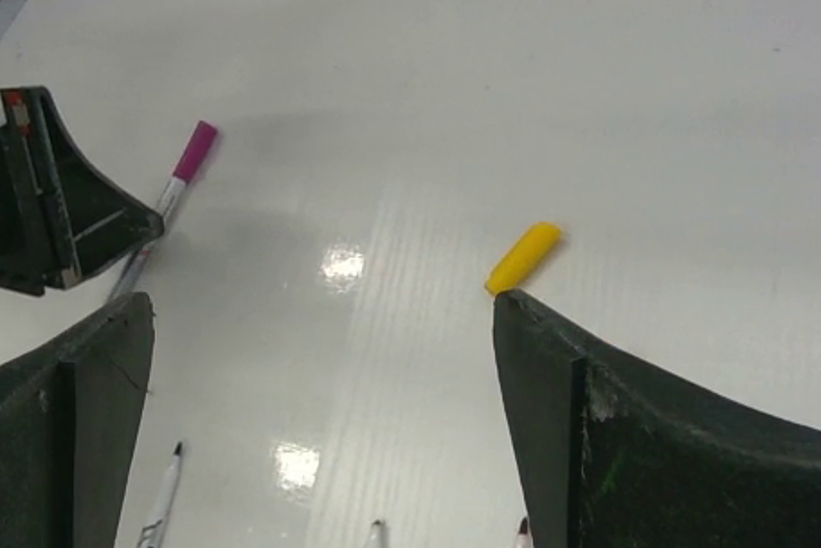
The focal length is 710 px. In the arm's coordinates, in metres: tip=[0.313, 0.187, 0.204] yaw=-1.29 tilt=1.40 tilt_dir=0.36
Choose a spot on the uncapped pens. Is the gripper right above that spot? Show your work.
Uncapped pens: pixel (144, 547)
Where the gripper would land: (517, 455)
Gap right in the image ≈ -0.187 m
Gap up in the image ≈ -0.030 m
Image right, in the arm's axes = (cos(yaw), sin(yaw)) = (cos(-1.29), sin(-1.29)) = (0.277, -0.961)
Image up, in the arm's axes = (-sin(yaw), cos(yaw)) = (0.961, 0.277)
Move = gap right * image right + gap up * image up = -0.187 * (0.277, -0.961) + (-0.030) * (0.961, 0.277) = (-0.081, 0.171) m
New position = tip + move = (0.313, 0.187) + (-0.081, 0.171) = (0.232, 0.358) m
Length of the move = sqrt((-0.081)^2 + 0.171^2) = 0.189 m
Lined up (within 0.02 m)? 0.189 >= 0.02, so no
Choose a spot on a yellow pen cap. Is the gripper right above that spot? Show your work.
Yellow pen cap: pixel (524, 258)
Where the gripper would land: (517, 455)
Gap right in the image ≈ 0.016 m
Gap up in the image ≈ 0.085 m
Image right, in the arm's axes = (cos(yaw), sin(yaw)) = (cos(-1.29), sin(-1.29)) = (0.277, -0.961)
Image up, in the arm's axes = (-sin(yaw), cos(yaw)) = (0.961, 0.277)
Move = gap right * image right + gap up * image up = 0.016 * (0.277, -0.961) + 0.085 * (0.961, 0.277) = (0.086, 0.008) m
New position = tip + move = (0.313, 0.187) + (0.086, 0.008) = (0.399, 0.195) m
Length of the move = sqrt(0.086^2 + 0.008^2) = 0.086 m
Lined up (within 0.02 m)? 0.086 >= 0.02, so no
